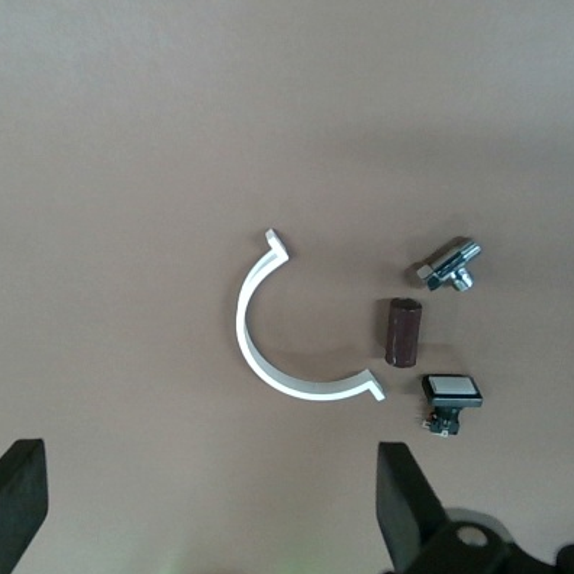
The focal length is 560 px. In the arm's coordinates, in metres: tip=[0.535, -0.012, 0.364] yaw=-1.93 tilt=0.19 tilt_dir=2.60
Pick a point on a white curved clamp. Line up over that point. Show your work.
White curved clamp: at (363, 381)
Spot straight below the gripper: (248, 219)
Error right in the image ~ 0.110 m
Error up in the image ~ -0.163 m
Image right, in the arm's axes = (cos(yaw), sin(yaw)) = (cos(-1.93), sin(-1.93)) = (-0.352, -0.936)
Image up, in the arm's axes = (-sin(yaw), cos(yaw)) = (0.936, -0.352)
Move = error right * image right + error up * image up = 0.110 * (-0.352, -0.936) + (-0.163) * (0.936, -0.352) = (-0.191, -0.046) m
Target = tip + move = (0.535, -0.012) + (-0.191, -0.046) = (0.344, -0.058) m
Distance to move = sqrt((-0.191)**2 + (-0.046)**2) = 0.196 m
Lined up to begin with (within 0.02 m)? 0.196 >= 0.02, so no
